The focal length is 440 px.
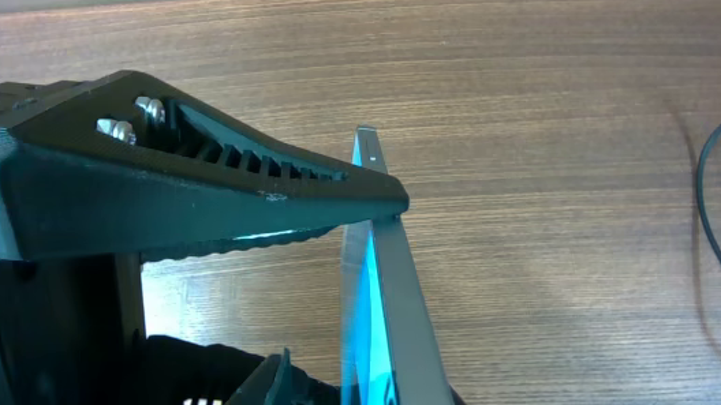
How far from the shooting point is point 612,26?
1.396ft

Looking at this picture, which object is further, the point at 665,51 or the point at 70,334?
the point at 665,51

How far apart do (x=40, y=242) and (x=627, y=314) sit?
1.166ft

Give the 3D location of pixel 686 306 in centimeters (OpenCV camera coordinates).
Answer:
(23.4, 7.5, 32.1)

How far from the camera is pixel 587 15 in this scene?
0.431m

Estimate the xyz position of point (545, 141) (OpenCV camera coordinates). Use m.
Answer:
(0.154, -0.051, 0.375)

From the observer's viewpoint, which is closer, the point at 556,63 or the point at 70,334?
the point at 70,334

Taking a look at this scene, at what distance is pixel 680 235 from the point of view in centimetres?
34.2

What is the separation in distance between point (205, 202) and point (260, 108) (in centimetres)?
32.5

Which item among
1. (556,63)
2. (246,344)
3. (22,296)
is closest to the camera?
(22,296)

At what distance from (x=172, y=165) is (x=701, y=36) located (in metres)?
0.511

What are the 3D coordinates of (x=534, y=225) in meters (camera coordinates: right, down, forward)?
(0.134, 0.018, 0.345)

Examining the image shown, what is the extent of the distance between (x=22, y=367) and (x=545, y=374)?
0.305 metres

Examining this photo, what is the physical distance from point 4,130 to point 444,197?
0.315m

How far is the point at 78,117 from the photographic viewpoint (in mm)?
75

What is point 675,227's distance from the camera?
34.5 cm

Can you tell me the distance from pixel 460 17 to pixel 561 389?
1.097 ft

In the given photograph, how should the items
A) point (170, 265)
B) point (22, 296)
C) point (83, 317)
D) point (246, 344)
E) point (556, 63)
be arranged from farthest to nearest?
point (556, 63) > point (170, 265) > point (246, 344) > point (83, 317) > point (22, 296)

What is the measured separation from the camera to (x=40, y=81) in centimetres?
40.2

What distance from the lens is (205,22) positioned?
0.430m

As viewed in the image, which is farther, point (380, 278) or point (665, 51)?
point (665, 51)

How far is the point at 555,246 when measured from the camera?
339mm

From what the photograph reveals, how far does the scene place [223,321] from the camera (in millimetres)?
316
